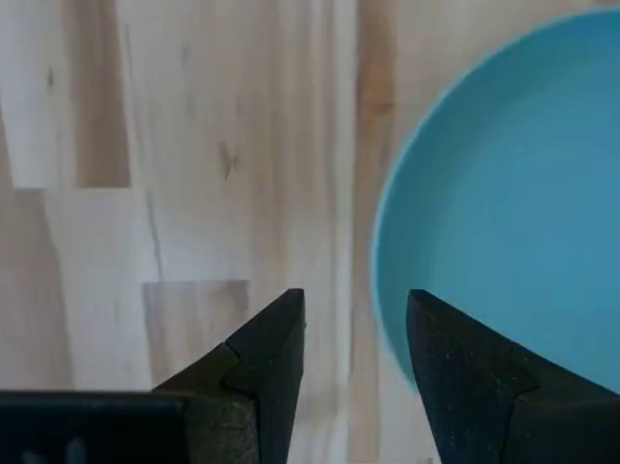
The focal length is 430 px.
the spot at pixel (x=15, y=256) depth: 173 millimeters
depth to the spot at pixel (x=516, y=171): 178 millimeters
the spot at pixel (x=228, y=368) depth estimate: 64 millimeters
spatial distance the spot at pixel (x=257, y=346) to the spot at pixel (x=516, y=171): 151 millimeters
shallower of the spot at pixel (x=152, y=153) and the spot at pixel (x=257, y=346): The spot at pixel (x=257, y=346)
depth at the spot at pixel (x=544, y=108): 172 millimeters
